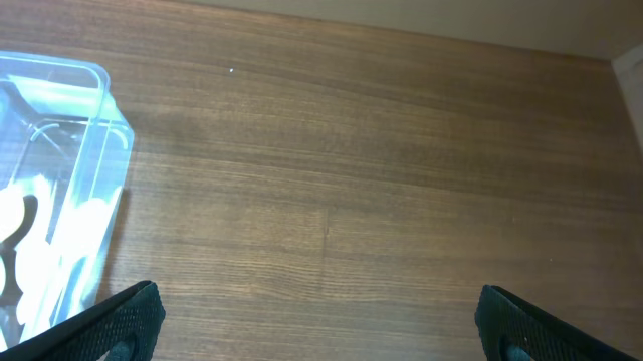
Please report the distance between the fingertips and the container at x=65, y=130. [meters] Roughly is fine. Return JSON. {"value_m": 0.40}
